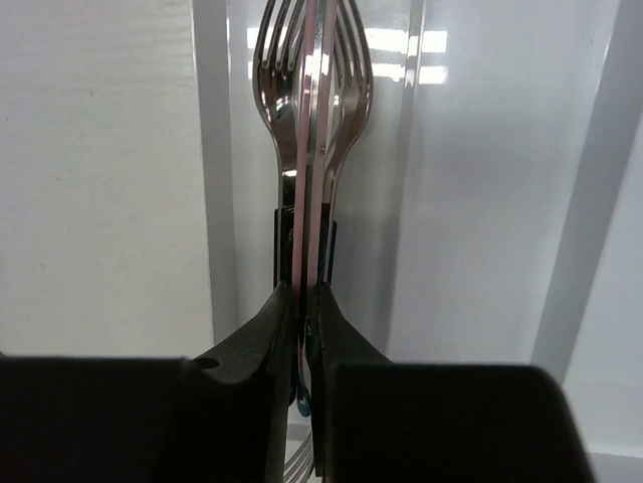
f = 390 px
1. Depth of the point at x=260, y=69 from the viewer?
Approximately 0.153m
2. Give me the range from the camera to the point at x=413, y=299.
Approximately 0.200m
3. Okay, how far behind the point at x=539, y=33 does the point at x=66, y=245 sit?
Approximately 0.052m
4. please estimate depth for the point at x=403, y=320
Approximately 0.204m
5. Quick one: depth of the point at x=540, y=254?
Approximately 0.187m
